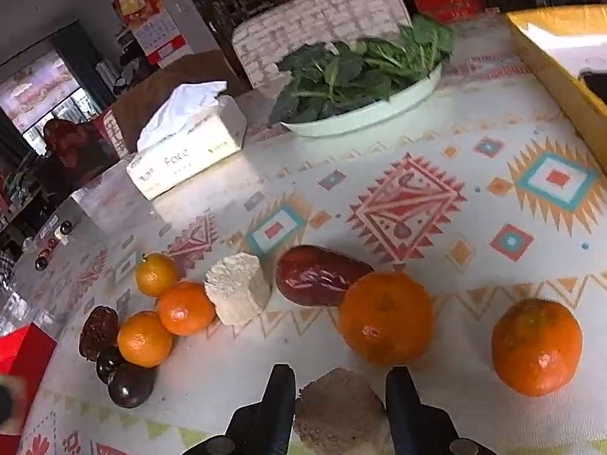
Between the claim that the smaller orange @ [185, 311] is further left than the red date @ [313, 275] and the claim that the red date is further left than the smaller orange @ [185, 311], which is correct, the first claim or the second claim?
=> the first claim
Suppose a sound pulse were emitted from the camera. Which would it hit sooner, the largest orange @ [387, 311] or the smaller orange @ [185, 311]?
=> the largest orange
Which vertical line of a 3x3 composition grid lies closer to the smaller orange @ [185, 311]: left or right?
=> left
